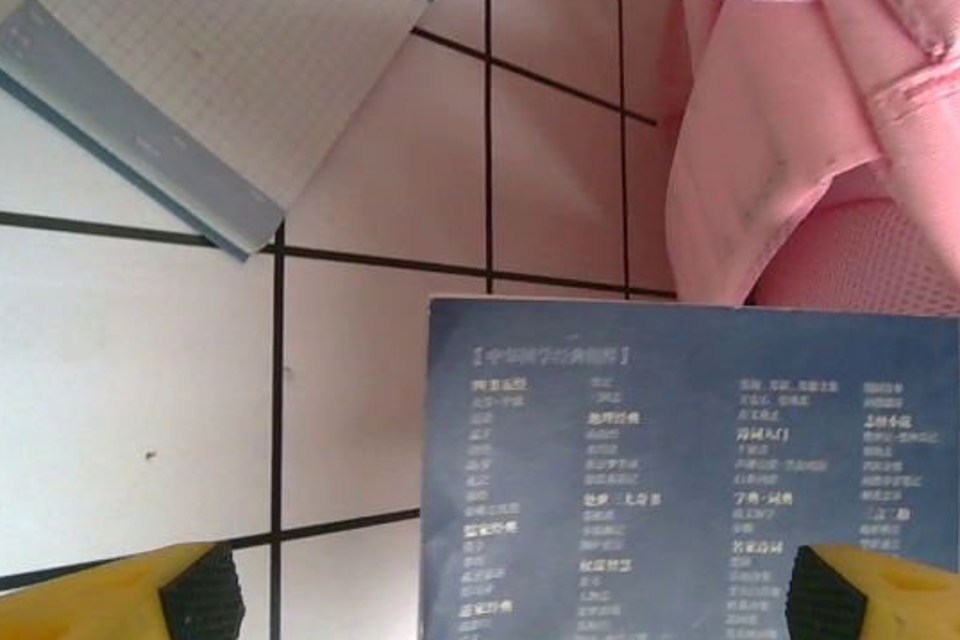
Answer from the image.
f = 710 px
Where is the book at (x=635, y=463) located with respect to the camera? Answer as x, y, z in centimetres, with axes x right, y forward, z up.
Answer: (2.7, 14.6, -3.0)
